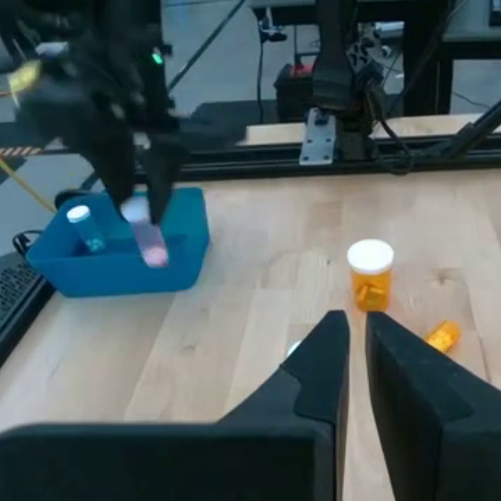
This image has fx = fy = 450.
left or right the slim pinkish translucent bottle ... left
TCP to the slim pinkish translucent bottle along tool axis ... 279 millimetres
